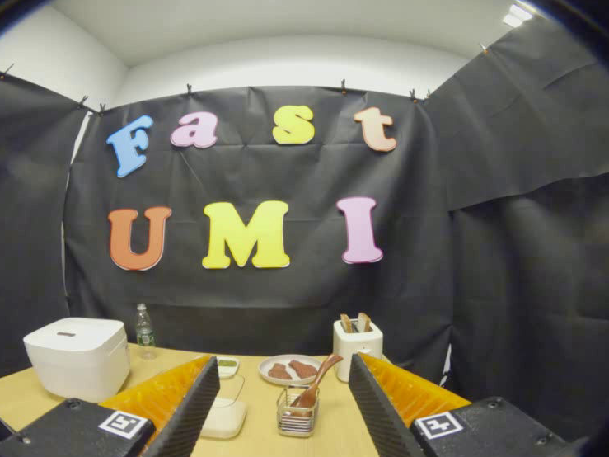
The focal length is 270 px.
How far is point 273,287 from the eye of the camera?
3.328 ft

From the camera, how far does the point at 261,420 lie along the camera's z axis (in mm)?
437

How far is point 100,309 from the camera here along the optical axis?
81.6cm

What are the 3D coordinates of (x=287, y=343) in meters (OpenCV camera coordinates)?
(-0.064, 0.524, 0.964)

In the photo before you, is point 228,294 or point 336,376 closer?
point 336,376

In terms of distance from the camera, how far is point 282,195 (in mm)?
1136

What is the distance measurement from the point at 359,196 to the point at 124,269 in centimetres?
108.2

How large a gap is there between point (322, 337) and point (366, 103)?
1370mm

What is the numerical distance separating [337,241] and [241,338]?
0.60 meters

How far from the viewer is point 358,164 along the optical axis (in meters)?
1.19

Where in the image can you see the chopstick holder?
(296, 421)

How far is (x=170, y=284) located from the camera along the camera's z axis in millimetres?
954

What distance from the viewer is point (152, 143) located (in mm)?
1089

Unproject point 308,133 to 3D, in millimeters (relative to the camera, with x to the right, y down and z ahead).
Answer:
(27, -535, 1224)

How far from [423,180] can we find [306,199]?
0.59 m

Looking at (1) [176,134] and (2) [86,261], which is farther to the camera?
(1) [176,134]

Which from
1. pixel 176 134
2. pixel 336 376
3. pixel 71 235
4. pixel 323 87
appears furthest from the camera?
pixel 323 87

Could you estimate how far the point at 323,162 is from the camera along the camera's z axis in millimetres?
1186
